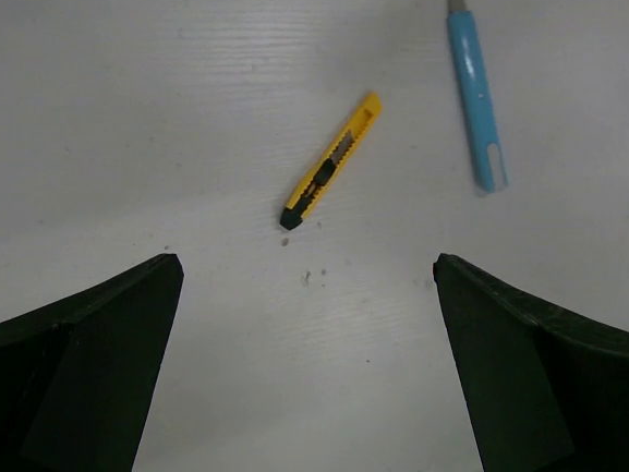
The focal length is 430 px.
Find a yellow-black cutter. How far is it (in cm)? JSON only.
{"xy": [313, 185], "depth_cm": 26.4}
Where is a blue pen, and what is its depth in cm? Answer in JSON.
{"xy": [487, 156], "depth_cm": 29.3}
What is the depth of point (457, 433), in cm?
32.2
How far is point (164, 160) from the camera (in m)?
0.243
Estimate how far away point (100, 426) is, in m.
0.098
